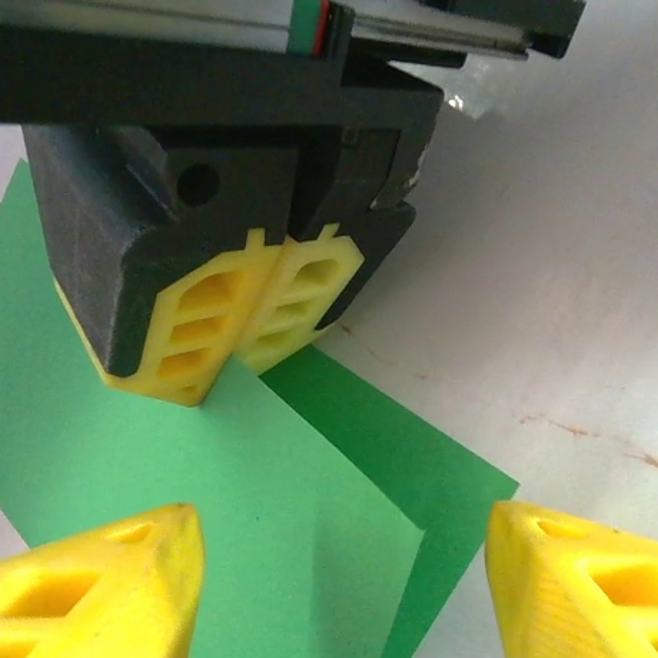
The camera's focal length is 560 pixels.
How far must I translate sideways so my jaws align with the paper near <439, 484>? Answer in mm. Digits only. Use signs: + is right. +22
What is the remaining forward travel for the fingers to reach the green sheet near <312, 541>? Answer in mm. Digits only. 15
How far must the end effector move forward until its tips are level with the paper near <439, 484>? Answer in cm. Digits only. 2.8
